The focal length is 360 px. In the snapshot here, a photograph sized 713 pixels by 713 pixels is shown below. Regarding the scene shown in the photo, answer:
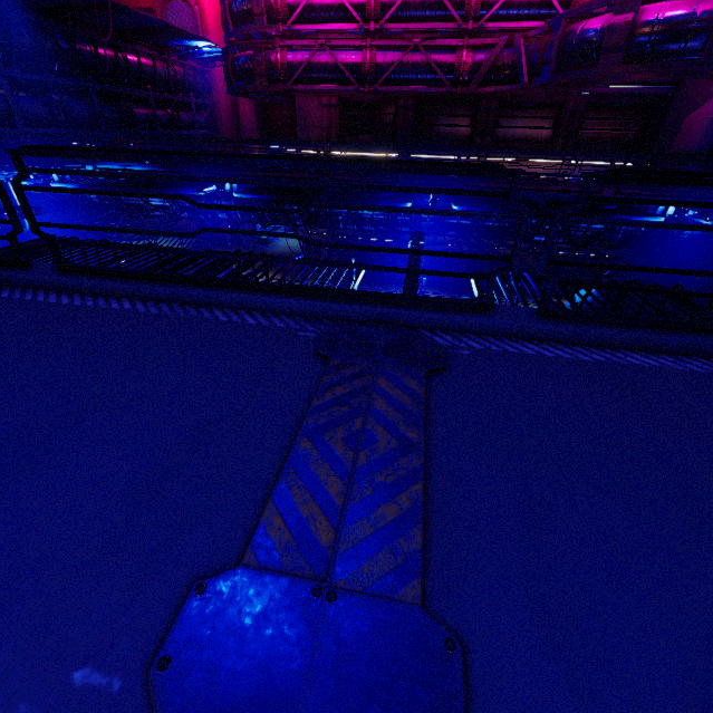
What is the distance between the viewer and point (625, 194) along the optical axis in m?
12.7

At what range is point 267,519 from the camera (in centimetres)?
171

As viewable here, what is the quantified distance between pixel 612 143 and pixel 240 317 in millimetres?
27997

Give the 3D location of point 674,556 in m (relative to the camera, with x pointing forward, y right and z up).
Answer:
(1.64, 1.46, -0.91)

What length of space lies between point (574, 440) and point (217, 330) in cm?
299

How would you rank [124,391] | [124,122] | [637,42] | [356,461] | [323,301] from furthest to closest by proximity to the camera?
[124,122]
[637,42]
[323,301]
[124,391]
[356,461]

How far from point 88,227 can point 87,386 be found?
7.24 ft

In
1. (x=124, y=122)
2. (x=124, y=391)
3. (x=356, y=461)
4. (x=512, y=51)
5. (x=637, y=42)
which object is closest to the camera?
(x=356, y=461)

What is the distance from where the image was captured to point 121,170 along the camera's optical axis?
15.3m

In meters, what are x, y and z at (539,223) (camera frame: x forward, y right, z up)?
(14.47, 7.41, 5.38)

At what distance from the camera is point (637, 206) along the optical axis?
12681 millimetres

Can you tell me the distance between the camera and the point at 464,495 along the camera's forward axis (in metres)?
1.88

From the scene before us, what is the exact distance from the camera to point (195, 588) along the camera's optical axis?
1.44 meters

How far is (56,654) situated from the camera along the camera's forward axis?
127cm

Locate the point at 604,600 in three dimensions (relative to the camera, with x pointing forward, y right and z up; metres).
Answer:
(1.47, 1.02, -1.00)

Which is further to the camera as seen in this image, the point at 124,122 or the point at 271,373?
the point at 124,122

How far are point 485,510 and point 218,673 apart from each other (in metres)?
1.31

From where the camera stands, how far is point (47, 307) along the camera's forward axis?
367cm

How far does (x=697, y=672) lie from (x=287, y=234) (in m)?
3.71

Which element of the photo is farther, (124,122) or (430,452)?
(124,122)

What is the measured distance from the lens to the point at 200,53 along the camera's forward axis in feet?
85.0

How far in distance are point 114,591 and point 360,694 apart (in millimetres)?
1045

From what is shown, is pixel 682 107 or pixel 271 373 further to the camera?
pixel 682 107
